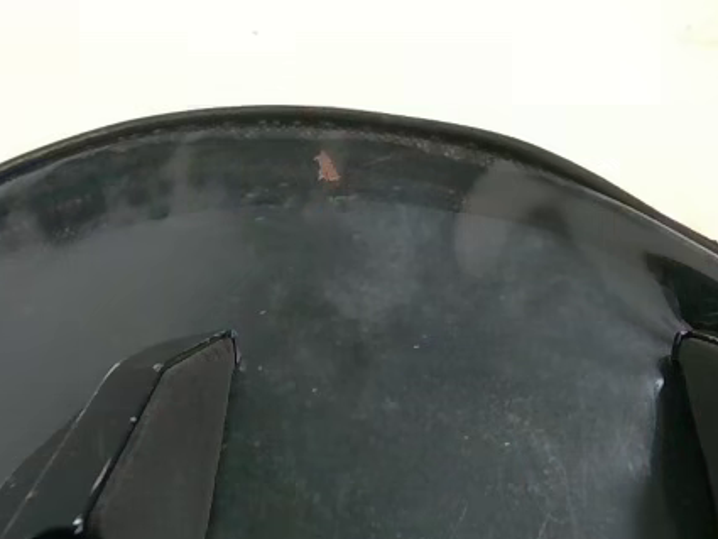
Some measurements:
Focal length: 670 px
camera-to-point [440, 369] distance:
10.5 centimeters
camera-to-point [522, 526] distance:
8.8 centimeters
camera-to-point [534, 306] distance:
10.9 centimeters
camera-to-point [100, 157] distance:
13.5 centimeters
camera-to-point [218, 364] distance:
10.1 centimeters
camera-to-point [713, 416] distance:
8.7 centimeters
camera-to-point [59, 220] distance:
13.1 centimeters
